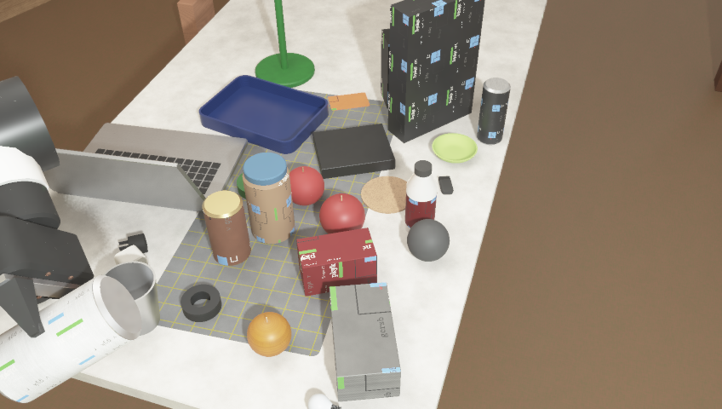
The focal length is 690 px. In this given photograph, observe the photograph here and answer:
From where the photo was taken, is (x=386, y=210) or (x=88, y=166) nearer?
(x=88, y=166)

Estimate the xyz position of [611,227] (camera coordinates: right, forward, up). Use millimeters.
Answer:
(792, 2184, -74)

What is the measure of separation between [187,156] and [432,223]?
1.763 ft

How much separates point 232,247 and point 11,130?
21.16 inches

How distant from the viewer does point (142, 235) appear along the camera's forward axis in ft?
3.947

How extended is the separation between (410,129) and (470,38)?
21.3 cm

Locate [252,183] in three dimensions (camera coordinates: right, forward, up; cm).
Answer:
(-17.8, 113.3, 3.4)

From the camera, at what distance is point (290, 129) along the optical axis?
1.467 metres

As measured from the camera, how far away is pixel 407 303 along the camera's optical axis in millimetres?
1127

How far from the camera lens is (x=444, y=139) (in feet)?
4.660

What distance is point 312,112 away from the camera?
1509 millimetres

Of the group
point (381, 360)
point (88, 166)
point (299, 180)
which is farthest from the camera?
point (299, 180)

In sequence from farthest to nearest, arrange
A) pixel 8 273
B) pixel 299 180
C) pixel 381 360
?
1. pixel 299 180
2. pixel 381 360
3. pixel 8 273

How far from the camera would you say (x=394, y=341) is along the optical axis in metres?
0.995

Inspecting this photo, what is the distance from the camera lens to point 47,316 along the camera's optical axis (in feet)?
1.969

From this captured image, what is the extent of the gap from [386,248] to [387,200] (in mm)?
119

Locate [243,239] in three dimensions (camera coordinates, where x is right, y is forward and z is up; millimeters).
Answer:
(-198, 1163, -59)

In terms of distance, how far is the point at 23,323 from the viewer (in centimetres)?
58.4

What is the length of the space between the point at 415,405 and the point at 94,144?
0.863 m

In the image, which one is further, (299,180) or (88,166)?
(299,180)

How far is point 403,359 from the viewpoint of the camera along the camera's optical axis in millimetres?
1049

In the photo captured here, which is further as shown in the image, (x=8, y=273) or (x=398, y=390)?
(x=398, y=390)

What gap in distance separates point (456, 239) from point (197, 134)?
592mm
